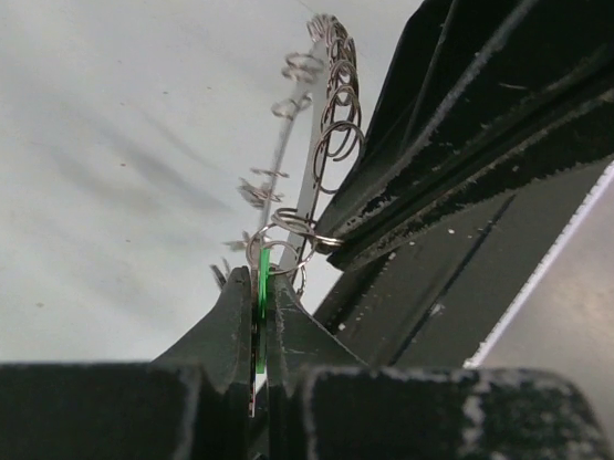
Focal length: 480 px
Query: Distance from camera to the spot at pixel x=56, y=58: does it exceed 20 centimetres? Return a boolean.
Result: True
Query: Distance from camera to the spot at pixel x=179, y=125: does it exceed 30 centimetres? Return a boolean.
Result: True
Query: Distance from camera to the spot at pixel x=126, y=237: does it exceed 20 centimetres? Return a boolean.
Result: True
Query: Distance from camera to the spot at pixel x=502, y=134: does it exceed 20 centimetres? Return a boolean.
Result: False
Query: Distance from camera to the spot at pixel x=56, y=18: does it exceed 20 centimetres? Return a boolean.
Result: True
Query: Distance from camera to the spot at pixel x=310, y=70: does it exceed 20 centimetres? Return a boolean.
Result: True
